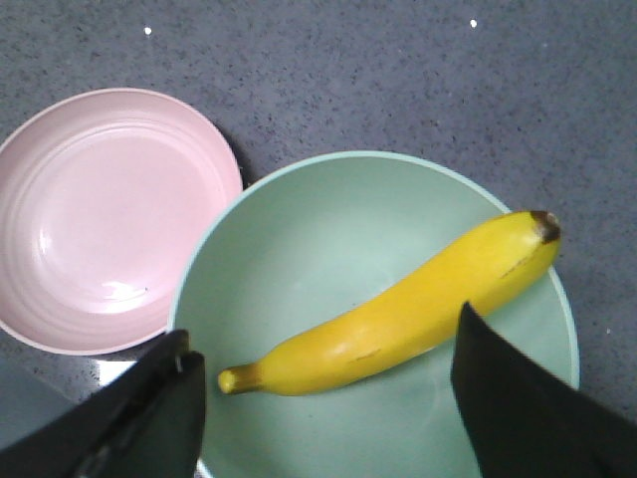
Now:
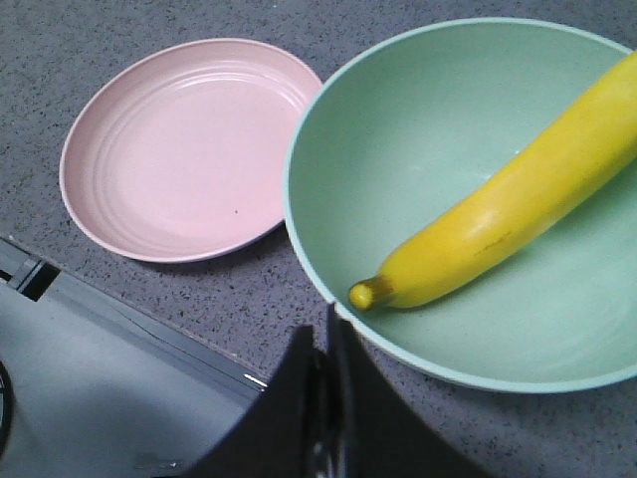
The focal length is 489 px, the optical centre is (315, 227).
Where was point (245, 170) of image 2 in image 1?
[157, 239]
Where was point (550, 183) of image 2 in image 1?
[419, 324]
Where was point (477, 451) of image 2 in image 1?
out of view
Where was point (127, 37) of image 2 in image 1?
[35, 60]
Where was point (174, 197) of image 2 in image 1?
[86, 265]
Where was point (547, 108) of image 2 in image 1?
[435, 224]
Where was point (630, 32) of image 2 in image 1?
[542, 102]
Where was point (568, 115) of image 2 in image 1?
[439, 266]
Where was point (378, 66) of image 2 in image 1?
[274, 191]
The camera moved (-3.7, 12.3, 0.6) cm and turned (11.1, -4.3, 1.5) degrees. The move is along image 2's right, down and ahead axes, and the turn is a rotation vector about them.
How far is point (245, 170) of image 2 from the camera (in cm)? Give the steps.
In image 1: (157, 239)
Lens distortion: small
Corrected for the turn = (157, 239) rotated by (-11.1, 4.3, -1.5) degrees = (195, 338)
Shift in y = 338 - 170 = 168 px
Pixels from centre = 338 - 227 = 111 px
Depth = (focal length · move down - pixels from centre · move ahead) / shift = (489 · 12.3 - 111 · 0.6) / 168 = (6014.7 - 66.6) / 168 = 5948.1 / 168 = 35.4 cm
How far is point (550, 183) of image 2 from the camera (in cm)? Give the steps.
In image 1: (419, 324)
Lens distortion: small
Corrected for the turn = (419, 324) rotated by (-11.1, 4.3, -1.5) degrees = (470, 427)
Shift in y = 427 - 183 = 244 px
Pixels from centre = 427 - 227 = 200 px
Depth = (focal length · move down - pixels from centre · move ahead) / shift = (489 · 12.3 - 200 · 0.6) / 244 = (6014.7 - 120) / 244 = 5894.7 / 244 = 24.2 cm
